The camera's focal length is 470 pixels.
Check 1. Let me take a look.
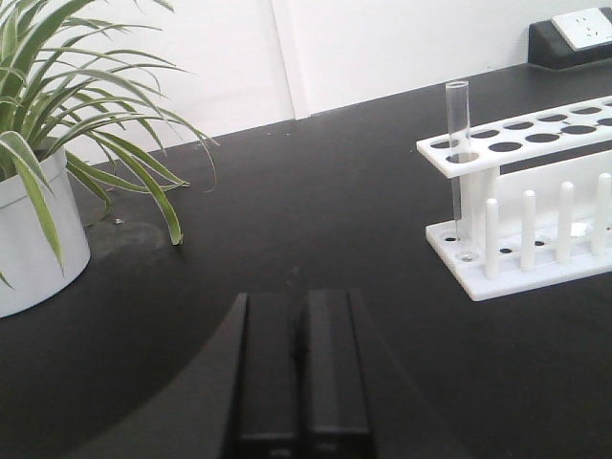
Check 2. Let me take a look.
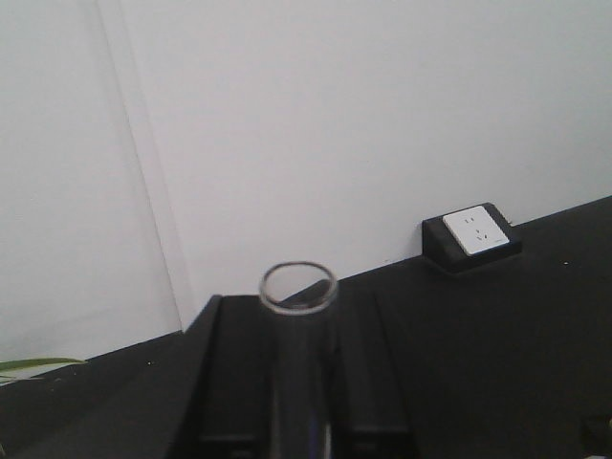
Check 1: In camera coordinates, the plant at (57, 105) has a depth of 18.3 in.
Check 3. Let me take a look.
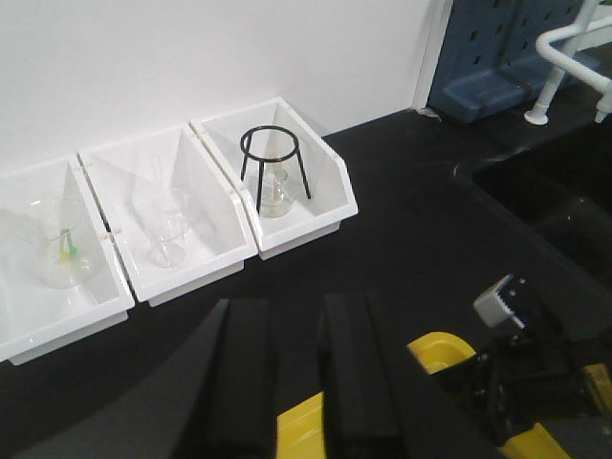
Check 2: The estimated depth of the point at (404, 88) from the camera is 29.9 in.
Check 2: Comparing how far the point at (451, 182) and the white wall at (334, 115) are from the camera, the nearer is the white wall at (334, 115).
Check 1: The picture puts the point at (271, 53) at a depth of 32.0 in.
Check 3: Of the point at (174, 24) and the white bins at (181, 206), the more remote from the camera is the white bins at (181, 206).
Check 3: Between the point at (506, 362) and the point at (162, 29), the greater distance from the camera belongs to the point at (162, 29).
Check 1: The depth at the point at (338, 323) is 3.9 in.
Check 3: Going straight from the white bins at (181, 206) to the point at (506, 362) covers 19.7 in.
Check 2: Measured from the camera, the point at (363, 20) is 27.6 in away.
